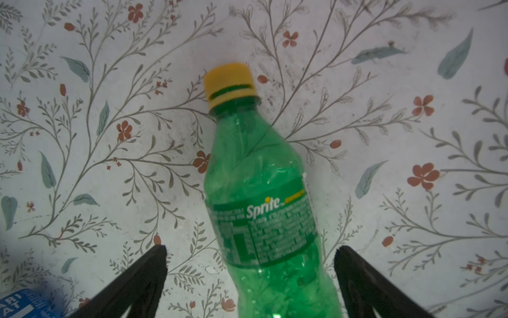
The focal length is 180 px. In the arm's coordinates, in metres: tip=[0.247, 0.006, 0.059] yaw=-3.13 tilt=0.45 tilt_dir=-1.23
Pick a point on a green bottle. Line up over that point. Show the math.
Green bottle: at (258, 200)
Where the gripper would land: (253, 256)
Gap right in the image ≈ 0.002 m
Gap up in the image ≈ 0.029 m
Image right, in the arm's axes = (cos(yaw), sin(yaw)) = (cos(-3.13), sin(-3.13)) = (-1.000, -0.012)
Image up, in the arm's axes = (-sin(yaw), cos(yaw)) = (0.012, -1.000)
Move = gap right * image right + gap up * image up = 0.002 * (-1.000, -0.012) + 0.029 * (0.012, -1.000) = (-0.002, -0.029) m
Goal = tip + move = (0.247, 0.006) + (-0.002, -0.029) = (0.245, -0.023) m
Distance to move = sqrt((-0.002)^2 + (-0.029)^2) = 0.029 m
Lined up to begin with (within 0.02 m)? 0.029 >= 0.02, so no
